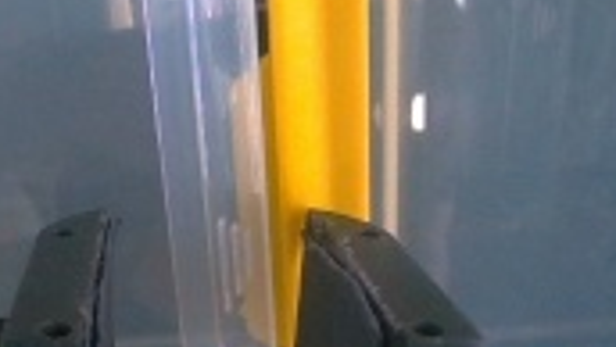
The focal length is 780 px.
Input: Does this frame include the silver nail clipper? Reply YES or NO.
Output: NO
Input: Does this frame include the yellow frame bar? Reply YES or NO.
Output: YES
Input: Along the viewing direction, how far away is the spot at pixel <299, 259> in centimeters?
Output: around 9.8 cm
